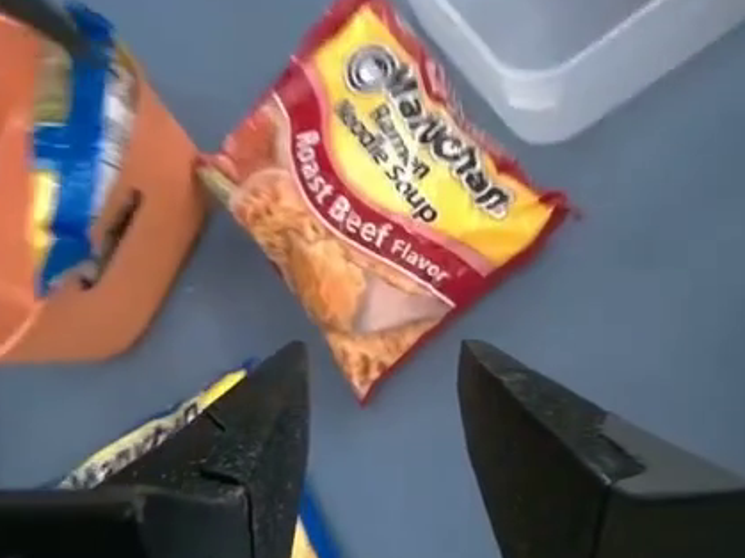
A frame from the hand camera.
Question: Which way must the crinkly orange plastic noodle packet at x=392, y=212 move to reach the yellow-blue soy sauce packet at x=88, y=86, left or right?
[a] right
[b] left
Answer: b

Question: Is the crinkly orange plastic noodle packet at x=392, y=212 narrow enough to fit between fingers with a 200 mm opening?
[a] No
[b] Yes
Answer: b

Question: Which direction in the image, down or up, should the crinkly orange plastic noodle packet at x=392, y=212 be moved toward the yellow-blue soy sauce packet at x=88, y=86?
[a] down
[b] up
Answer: b

